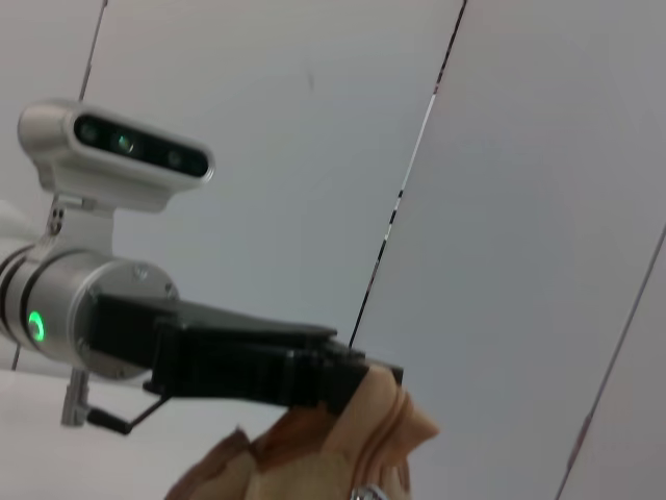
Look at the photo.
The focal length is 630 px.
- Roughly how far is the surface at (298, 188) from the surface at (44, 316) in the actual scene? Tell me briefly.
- Just about 49.6 cm.
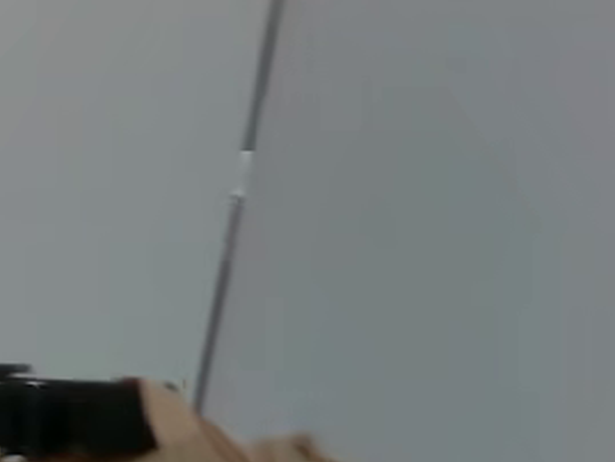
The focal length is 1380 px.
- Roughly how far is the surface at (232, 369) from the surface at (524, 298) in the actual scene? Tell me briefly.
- Just about 23.4 cm.
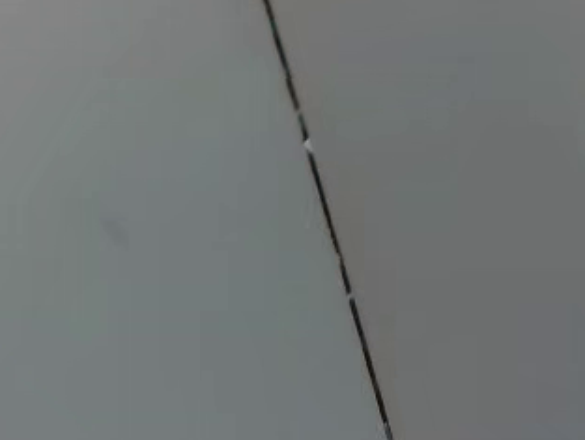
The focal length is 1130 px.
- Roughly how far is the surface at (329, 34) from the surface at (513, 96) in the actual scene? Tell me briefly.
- Just about 15.7 cm.
